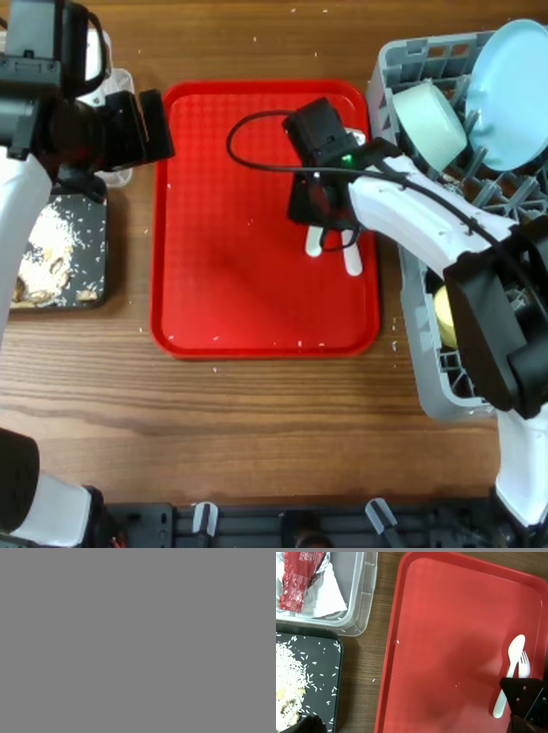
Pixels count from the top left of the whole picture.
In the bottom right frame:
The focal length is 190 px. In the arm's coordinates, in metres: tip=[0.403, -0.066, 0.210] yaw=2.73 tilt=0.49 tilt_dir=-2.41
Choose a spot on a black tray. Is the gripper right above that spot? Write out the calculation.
Black tray: pixel (327, 669)
Spot straight below the gripper: (387, 678)
Offset right in the image ~ -0.088 m
Offset up in the image ~ 0.014 m
Image right, in the arm's axes = (cos(yaw), sin(yaw)) = (cos(2.73), sin(2.73)) = (-0.916, 0.400)
Image up, in the arm's axes = (-sin(yaw), cos(yaw)) = (-0.400, -0.916)
Move = offset right * image right + offset up * image up = -0.088 * (-0.916, 0.400) + 0.014 * (-0.400, -0.916) = (0.075, -0.048) m
New position = tip + move = (0.403, -0.066) + (0.075, -0.048) = (0.478, -0.114) m
Distance to move = sqrt(0.075**2 + (-0.048)**2) = 0.089 m
Lined up (within 0.02 m)? 0.089 >= 0.02, so no
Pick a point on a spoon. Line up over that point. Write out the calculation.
Spoon: pixel (515, 650)
Spot straight below the gripper: (387, 678)
Offset right in the image ~ 0.236 m
Offset up in the image ~ 0.047 m
Image right, in the arm's axes = (cos(yaw), sin(yaw)) = (cos(2.73), sin(2.73)) = (-0.916, 0.400)
Image up, in the arm's axes = (-sin(yaw), cos(yaw)) = (-0.400, -0.916)
Move = offset right * image right + offset up * image up = 0.236 * (-0.916, 0.400) + 0.047 * (-0.400, -0.916) = (-0.235, 0.051) m
New position = tip + move = (0.403, -0.066) + (-0.235, 0.051) = (0.168, -0.015) m
Distance to move = sqrt((-0.235)**2 + 0.051**2) = 0.240 m
Lined up to begin with (within 0.02 m)? 0.240 >= 0.02, so no
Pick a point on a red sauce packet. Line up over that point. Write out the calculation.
Red sauce packet: pixel (298, 581)
Spot straight below the gripper: (387, 678)
Offset right in the image ~ -0.119 m
Offset up in the image ~ 0.133 m
Image right, in the arm's axes = (cos(yaw), sin(yaw)) = (cos(2.73), sin(2.73)) = (-0.916, 0.400)
Image up, in the arm's axes = (-sin(yaw), cos(yaw)) = (-0.400, -0.916)
Move = offset right * image right + offset up * image up = -0.119 * (-0.916, 0.400) + 0.133 * (-0.400, -0.916) = (0.056, -0.169) m
New position = tip + move = (0.403, -0.066) + (0.056, -0.169) = (0.459, -0.235) m
Distance to move = sqrt(0.056**2 + (-0.169)**2) = 0.178 m
Lined up to begin with (within 0.02 m)? 0.178 >= 0.02, so no
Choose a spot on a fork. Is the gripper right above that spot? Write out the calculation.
Fork: pixel (525, 660)
Spot straight below the gripper: (387, 678)
Offset right in the image ~ 0.253 m
Offset up in the image ~ 0.028 m
Image right, in the arm's axes = (cos(yaw), sin(yaw)) = (cos(2.73), sin(2.73)) = (-0.916, 0.400)
Image up, in the arm's axes = (-sin(yaw), cos(yaw)) = (-0.400, -0.916)
Move = offset right * image right + offset up * image up = 0.253 * (-0.916, 0.400) + 0.028 * (-0.400, -0.916) = (-0.243, 0.076) m
New position = tip + move = (0.403, -0.066) + (-0.243, 0.076) = (0.160, 0.010) m
Distance to move = sqrt((-0.243)**2 + 0.076**2) = 0.255 m
Lined up (within 0.02 m)? 0.255 >= 0.02, so no
